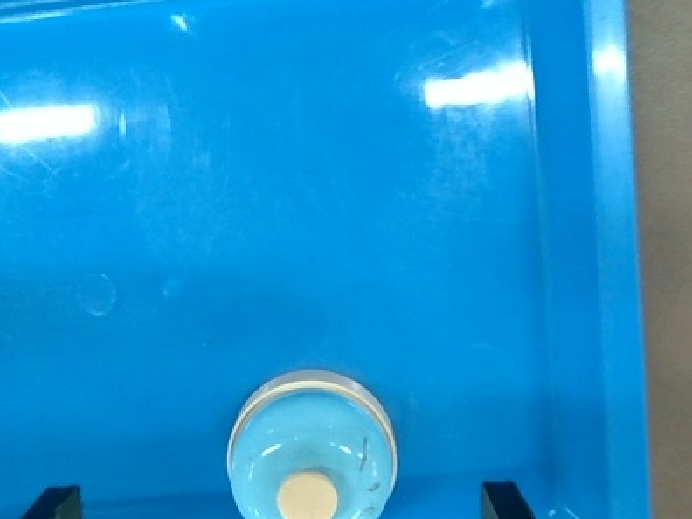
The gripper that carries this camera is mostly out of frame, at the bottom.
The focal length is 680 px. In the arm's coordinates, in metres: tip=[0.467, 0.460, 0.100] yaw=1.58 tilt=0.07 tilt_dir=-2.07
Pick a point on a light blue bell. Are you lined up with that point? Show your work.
Light blue bell: at (306, 462)
Spot straight below the gripper: (304, 401)
Gap right in the image ≈ 0.001 m
Gap up in the image ≈ -0.017 m
Image right, in the arm's axes = (cos(yaw), sin(yaw)) = (cos(1.58), sin(1.58)) = (-0.009, 1.000)
Image up, in the arm's axes = (-sin(yaw), cos(yaw)) = (-1.000, -0.009)
Move = gap right * image right + gap up * image up = 0.001 * (-0.009, 1.000) + (-0.017) * (-1.000, -0.009) = (0.017, 0.001) m
New position = tip + move = (0.467, 0.460) + (0.017, 0.001) = (0.484, 0.461) m
Length of the move = sqrt(0.017^2 + 0.001^2) = 0.017 m
Lined up (within 0.02 m)? 0.017 < 0.02, so yes
